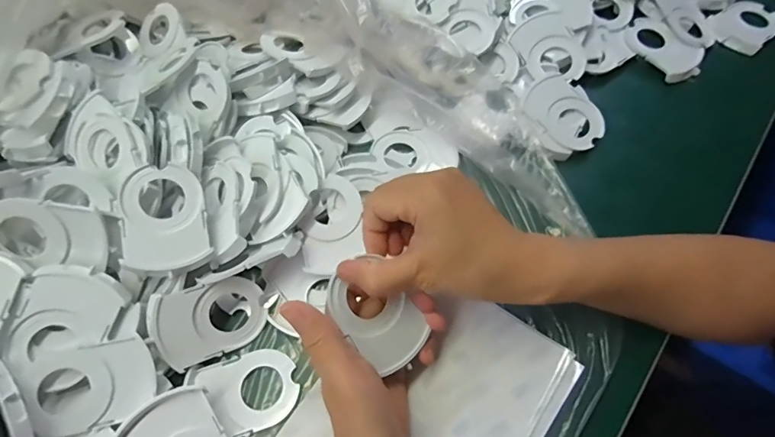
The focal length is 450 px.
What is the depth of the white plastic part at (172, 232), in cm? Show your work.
Opposite edges: (167, 165), (167, 271)
True size ≈ 7.5 cm
Size in pixels = 271 - 165 = 106 px
Distance = focal length × true size / size in pixels = 450 × 7.5 / 106 = 31.8 cm
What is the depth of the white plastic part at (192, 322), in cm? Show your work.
Opposite edges: (149, 337), (266, 311)
True size ≈ 8.7 cm
Size in pixels = √((266 - 149)² + (337 - 311)²) = 120 px
Distance = focal length × true size / size in pixels = 450 × 8.7 / 120 = 32.6 cm
